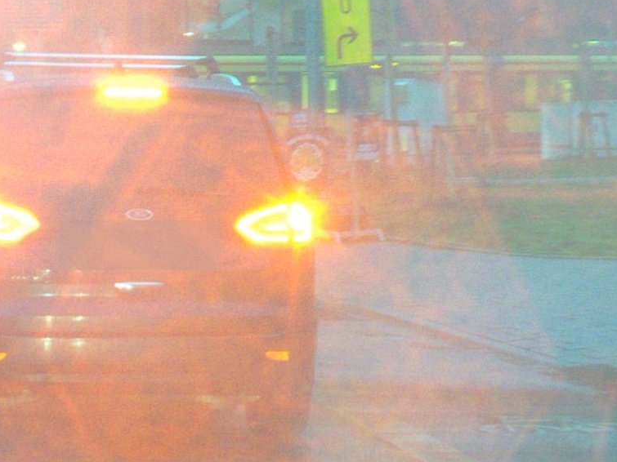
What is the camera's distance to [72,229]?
11.9m

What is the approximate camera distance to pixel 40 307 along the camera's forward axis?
11.9m

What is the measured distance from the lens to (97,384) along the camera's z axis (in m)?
11.9

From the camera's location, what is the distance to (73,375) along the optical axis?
11.9 metres

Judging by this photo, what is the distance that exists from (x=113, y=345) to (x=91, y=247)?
428 mm

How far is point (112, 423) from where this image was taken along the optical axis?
12028 mm

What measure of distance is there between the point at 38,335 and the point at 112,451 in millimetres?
586

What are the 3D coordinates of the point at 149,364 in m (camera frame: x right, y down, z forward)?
(-0.67, 0.56, 11.91)

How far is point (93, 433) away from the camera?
1197cm

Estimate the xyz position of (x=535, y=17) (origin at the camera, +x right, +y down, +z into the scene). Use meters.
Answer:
(2.49, -2.32, 30.62)

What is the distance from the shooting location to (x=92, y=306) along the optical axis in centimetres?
1185

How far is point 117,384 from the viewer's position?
11900 mm

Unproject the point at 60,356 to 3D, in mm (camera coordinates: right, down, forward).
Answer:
(-1052, 526, 11906)

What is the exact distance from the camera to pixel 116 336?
11974 millimetres
